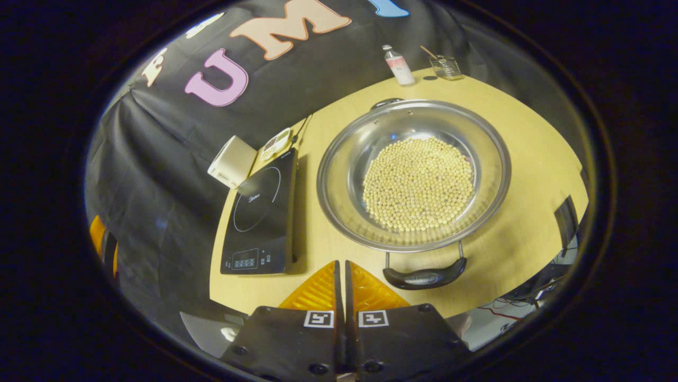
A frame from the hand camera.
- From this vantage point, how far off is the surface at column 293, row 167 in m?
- 0.40 m
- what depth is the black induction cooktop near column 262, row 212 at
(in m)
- 0.36 m
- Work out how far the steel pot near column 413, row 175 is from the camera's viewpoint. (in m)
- 0.26 m
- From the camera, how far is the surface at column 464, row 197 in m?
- 0.19 m
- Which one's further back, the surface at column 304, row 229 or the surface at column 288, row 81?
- the surface at column 288, row 81
